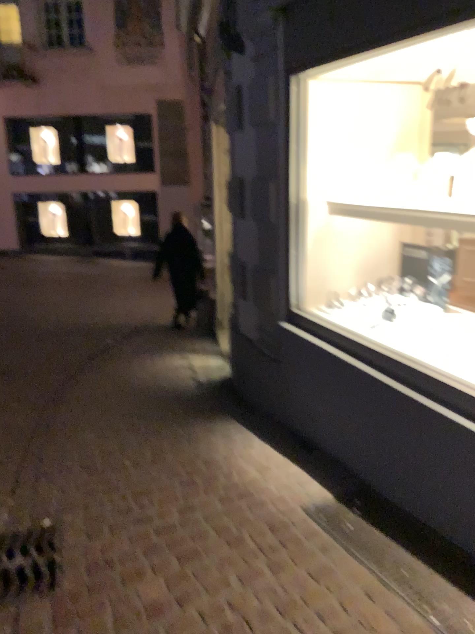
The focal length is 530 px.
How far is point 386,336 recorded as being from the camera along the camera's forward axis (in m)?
2.47

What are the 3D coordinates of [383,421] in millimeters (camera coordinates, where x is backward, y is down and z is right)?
(-2256, 471, 625)

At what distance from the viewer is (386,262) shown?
3348 millimetres

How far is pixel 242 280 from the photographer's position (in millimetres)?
3492

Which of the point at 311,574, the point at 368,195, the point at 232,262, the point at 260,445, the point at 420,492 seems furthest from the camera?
the point at 232,262

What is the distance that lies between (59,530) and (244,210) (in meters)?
2.02

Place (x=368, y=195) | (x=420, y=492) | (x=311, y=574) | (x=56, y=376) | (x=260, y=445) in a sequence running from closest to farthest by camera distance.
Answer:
(x=311, y=574) → (x=420, y=492) → (x=260, y=445) → (x=368, y=195) → (x=56, y=376)

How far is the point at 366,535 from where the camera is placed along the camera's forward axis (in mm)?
2035

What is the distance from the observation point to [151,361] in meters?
4.70

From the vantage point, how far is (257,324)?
11.1 ft

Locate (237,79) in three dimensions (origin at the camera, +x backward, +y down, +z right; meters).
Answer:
(-3.20, -1.39, 0.01)

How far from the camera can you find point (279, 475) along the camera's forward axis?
2.54 metres

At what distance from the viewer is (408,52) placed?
249 centimetres

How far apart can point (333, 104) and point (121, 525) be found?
7.84 feet

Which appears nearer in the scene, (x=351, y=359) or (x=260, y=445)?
(x=351, y=359)

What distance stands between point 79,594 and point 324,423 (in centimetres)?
139

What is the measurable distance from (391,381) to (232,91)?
6.82 feet

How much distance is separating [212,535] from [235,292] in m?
1.84

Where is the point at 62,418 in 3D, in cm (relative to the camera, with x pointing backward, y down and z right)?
(-342, 70, -113)

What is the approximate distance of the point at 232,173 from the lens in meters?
3.30

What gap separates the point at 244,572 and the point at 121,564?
1.54ft

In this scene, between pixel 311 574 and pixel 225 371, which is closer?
pixel 311 574

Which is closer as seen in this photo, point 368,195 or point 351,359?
point 351,359
